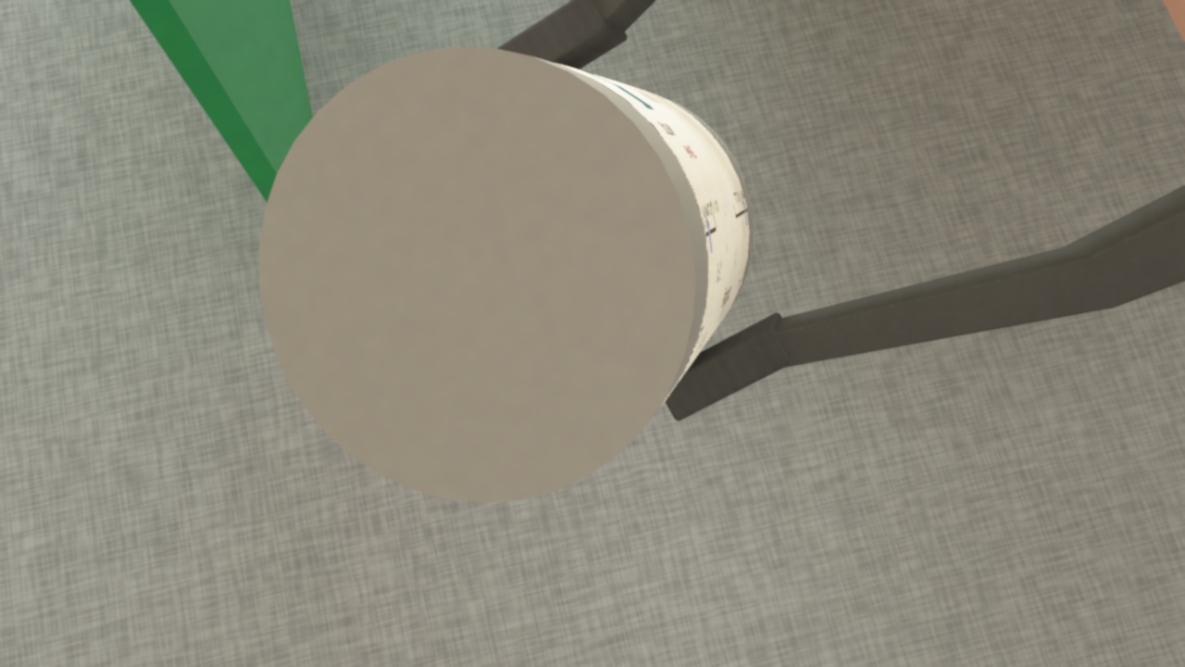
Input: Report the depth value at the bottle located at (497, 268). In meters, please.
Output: 0.150
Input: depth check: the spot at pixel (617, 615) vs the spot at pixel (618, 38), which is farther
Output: spot at pixel (617, 615)
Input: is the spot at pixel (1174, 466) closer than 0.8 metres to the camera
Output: nope
